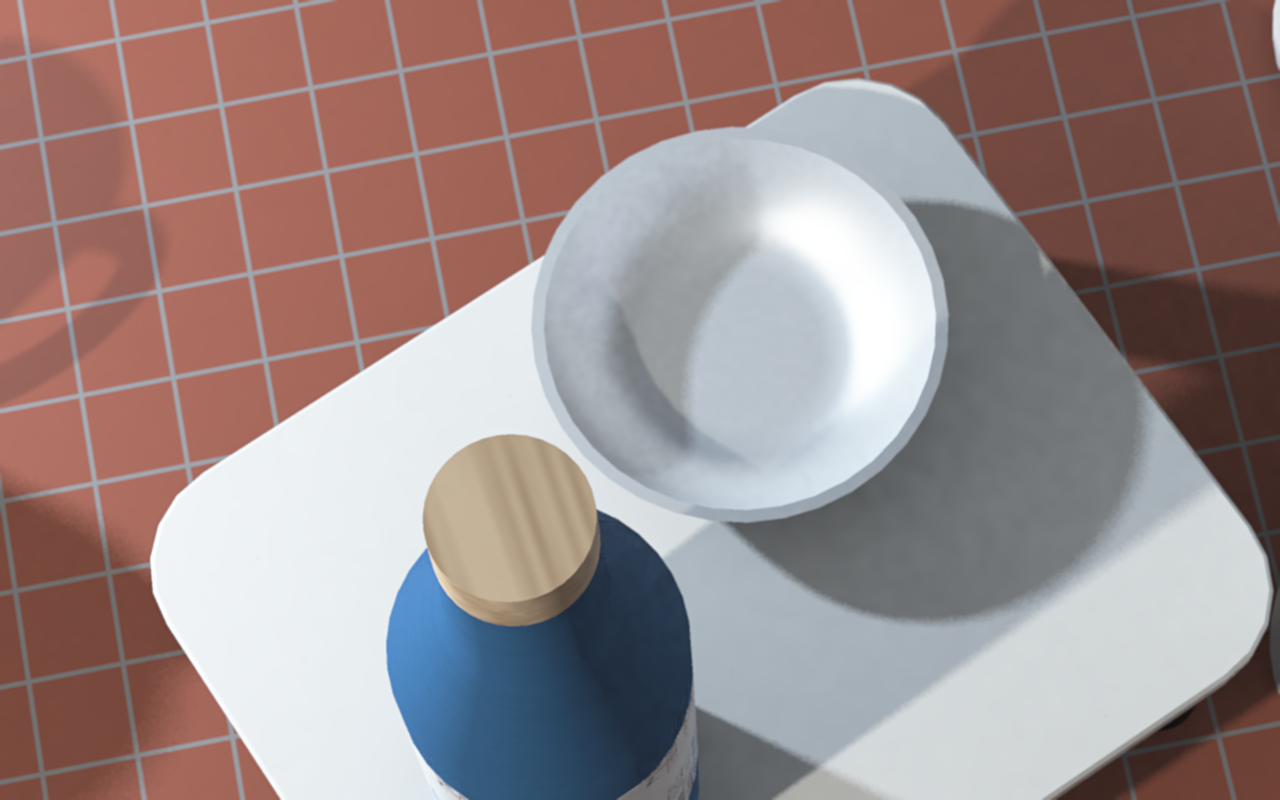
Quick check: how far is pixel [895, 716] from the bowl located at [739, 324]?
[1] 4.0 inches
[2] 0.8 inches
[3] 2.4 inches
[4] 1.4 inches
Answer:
1
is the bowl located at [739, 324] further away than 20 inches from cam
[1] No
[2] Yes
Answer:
2
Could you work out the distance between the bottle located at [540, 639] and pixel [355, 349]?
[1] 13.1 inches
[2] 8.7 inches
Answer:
1
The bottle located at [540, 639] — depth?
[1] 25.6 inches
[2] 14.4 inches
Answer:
1
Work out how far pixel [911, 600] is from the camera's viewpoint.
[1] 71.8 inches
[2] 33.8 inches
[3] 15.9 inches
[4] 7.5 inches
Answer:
2
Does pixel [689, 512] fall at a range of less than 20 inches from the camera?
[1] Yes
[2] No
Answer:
2
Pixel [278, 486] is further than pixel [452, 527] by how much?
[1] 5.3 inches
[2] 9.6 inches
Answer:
2
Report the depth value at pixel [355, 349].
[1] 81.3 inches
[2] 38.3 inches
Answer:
2
